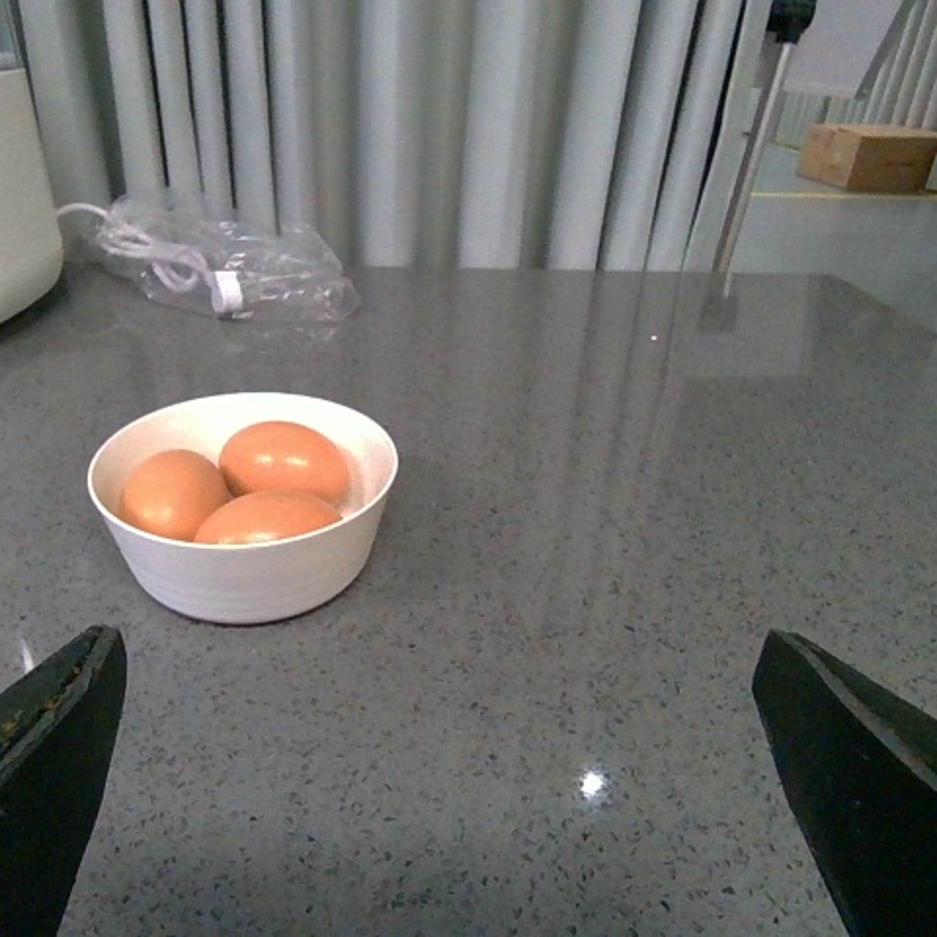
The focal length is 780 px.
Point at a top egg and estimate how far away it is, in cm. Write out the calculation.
Position in the image: (278, 453)
Edge pixels: (221, 454), (346, 466)
Span in the image = sqrt((346 - 221)**2 + (466 - 454)**2) = 126 px
True span ~ 5.4 cm
Depth = focal length * true span / span in the image = 780 * 5.4 / 126 = 33.4 cm
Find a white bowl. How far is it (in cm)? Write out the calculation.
Position in the image: (274, 580)
Edge pixels: (98, 508), (383, 508)
Span in the image = 383 - 98 = 285 px
True span ~ 10.7 cm
Depth = focal length * true span / span in the image = 780 * 10.7 / 285 = 29.3 cm
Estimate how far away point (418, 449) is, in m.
0.413
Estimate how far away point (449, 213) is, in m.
0.724
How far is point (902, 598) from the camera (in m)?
0.309
